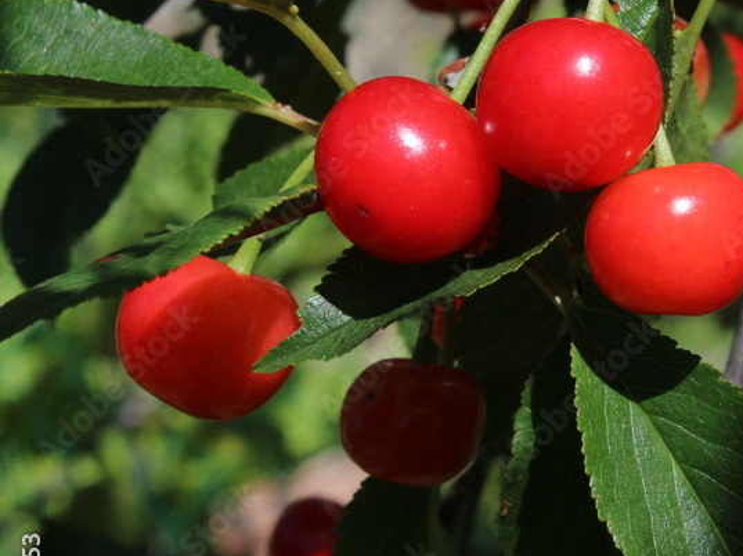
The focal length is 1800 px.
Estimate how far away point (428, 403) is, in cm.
19.4
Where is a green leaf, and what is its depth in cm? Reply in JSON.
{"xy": [567, 538], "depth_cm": 20.0}
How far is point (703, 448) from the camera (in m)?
0.186
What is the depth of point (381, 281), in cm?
18.1
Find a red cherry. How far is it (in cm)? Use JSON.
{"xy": [404, 170], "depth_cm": 16.8}
